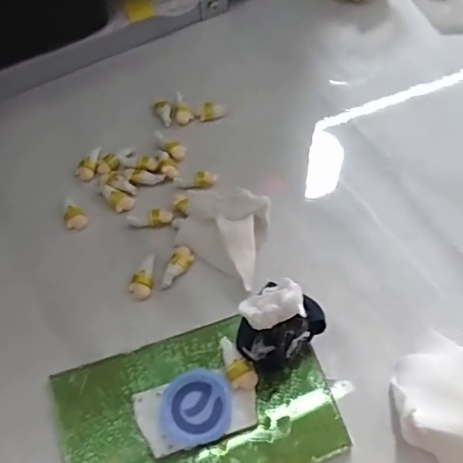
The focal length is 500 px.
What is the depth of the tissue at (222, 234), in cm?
23.1
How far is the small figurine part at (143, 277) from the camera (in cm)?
22.8
